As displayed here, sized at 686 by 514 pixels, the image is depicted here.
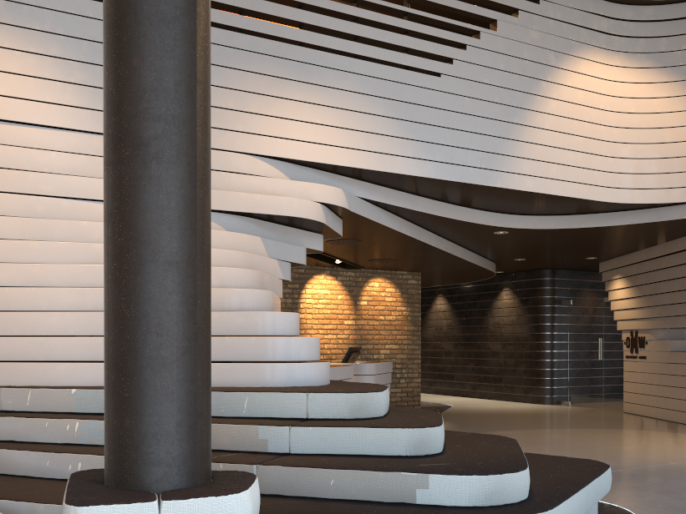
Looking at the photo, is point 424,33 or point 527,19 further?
point 527,19

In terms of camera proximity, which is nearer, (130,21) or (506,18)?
(130,21)

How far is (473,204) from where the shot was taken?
9111mm

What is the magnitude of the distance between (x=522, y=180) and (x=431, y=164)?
124 cm

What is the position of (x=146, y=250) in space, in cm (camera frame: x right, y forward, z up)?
(-66, 246, 2)

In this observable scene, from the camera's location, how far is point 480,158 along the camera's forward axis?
800 cm

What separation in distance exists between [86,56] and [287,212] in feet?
6.67

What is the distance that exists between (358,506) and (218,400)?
1.31 m

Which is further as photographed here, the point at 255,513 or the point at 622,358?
the point at 622,358

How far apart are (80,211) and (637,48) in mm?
6893

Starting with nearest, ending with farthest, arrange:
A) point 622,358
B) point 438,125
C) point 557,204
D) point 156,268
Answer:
point 156,268, point 438,125, point 557,204, point 622,358

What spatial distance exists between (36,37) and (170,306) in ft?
13.8

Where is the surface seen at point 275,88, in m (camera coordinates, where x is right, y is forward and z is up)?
(-0.61, 6.82, 1.49)

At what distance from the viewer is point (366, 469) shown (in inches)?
147

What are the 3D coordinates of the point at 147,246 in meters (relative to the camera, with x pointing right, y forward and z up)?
(-0.65, 2.47, 0.03)

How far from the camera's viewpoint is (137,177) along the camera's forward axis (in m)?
2.49

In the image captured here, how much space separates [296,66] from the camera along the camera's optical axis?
22.8 feet

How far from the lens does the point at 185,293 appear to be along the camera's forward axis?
2497mm

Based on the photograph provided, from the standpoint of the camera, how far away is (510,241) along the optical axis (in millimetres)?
10988

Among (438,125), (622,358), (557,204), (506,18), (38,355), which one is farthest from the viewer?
(622,358)

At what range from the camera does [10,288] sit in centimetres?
525

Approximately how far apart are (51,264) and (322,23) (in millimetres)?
3429

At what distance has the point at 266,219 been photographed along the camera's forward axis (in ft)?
22.4
